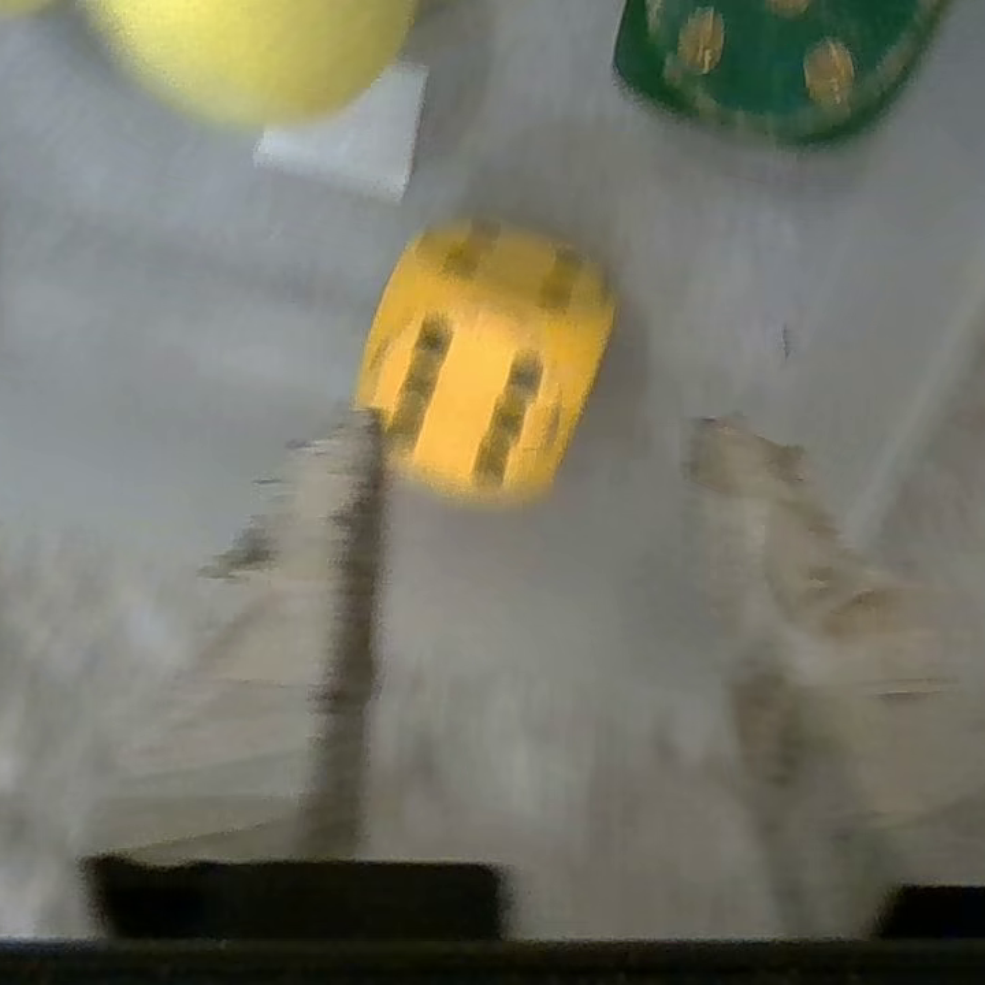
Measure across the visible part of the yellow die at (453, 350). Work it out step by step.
Actual span ≈ 5.3 cm
Opposite edges: (373, 322), (588, 399)
Span in pixels = √((588 - 373)² + (399 - 322)²) = 228 px
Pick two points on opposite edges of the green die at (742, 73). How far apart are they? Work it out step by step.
Actual span ≈ 5.3 cm
Opposite edges: (617, 73), (913, 73)
Span in pixels = 913 - 617 = 296 px
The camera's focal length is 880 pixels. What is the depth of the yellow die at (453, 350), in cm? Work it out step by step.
Depth = focal length × actual span / span in pixels = 880 × 5.3 / 228 = 20.5 cm
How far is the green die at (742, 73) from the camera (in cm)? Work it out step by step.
Depth = focal length × actual span / span in pixels = 880 × 5.3 / 296 = 15.8 cm
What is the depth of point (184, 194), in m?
0.251
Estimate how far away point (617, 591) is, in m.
0.284
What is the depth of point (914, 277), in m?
0.216
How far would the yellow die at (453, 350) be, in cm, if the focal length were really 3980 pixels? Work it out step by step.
Depth = focal length × actual span / span in pixels = 3980 × 5.3 / 228 = 92.5 cm
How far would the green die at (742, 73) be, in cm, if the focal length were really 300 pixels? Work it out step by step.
Depth = focal length × actual span / span in pixels = 300 × 5.3 / 296 = 5.4 cm
